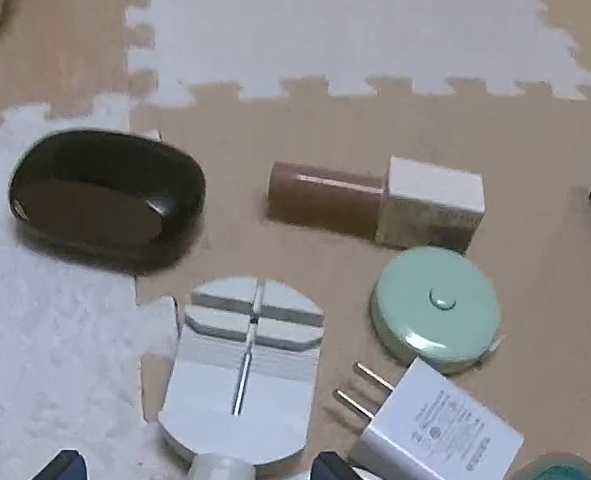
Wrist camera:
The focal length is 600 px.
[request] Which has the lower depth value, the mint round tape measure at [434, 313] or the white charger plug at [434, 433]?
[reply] the white charger plug
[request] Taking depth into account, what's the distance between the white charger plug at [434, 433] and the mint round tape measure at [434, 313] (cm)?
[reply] roughly 5.2 cm
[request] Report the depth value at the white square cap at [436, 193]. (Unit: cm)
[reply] roughly 23.0 cm
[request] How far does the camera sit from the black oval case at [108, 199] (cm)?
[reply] roughly 21.6 cm
